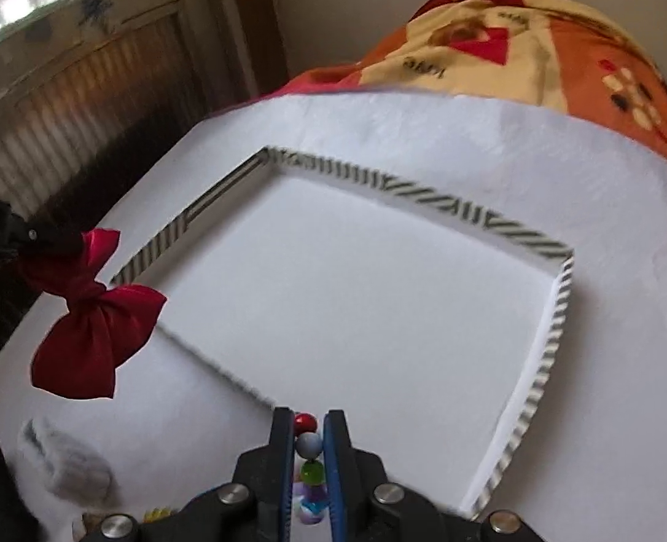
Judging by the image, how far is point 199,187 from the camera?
423 mm

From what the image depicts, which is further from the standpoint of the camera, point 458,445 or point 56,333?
point 458,445

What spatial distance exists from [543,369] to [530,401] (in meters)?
0.024

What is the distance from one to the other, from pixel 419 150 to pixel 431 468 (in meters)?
0.305

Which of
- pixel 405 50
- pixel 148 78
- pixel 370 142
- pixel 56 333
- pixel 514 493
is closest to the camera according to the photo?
pixel 56 333

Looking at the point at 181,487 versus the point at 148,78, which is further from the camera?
the point at 148,78

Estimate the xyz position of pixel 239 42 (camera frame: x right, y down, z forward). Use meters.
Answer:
(-0.178, -0.480, 0.658)

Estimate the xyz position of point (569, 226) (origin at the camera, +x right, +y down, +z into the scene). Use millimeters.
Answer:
(230, -51, 314)

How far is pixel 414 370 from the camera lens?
0.802 feet

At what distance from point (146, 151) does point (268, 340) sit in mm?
479

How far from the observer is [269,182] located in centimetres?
40.9

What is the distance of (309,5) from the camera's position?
0.651m

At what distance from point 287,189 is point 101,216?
1.099 ft

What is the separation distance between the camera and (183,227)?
343 millimetres

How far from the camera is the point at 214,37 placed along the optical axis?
61.8 cm

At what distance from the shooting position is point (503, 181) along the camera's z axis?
0.341 meters

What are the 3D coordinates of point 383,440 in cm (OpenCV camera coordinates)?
(3.2, 10.3, 21.2)

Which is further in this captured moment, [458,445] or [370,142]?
[370,142]

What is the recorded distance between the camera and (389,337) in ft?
0.865

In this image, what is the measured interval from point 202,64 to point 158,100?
0.431ft

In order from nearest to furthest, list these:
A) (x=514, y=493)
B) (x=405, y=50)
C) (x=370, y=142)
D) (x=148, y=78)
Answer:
(x=514, y=493)
(x=370, y=142)
(x=405, y=50)
(x=148, y=78)

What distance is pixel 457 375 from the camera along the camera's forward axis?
0.784 ft

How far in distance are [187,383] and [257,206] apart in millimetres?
199
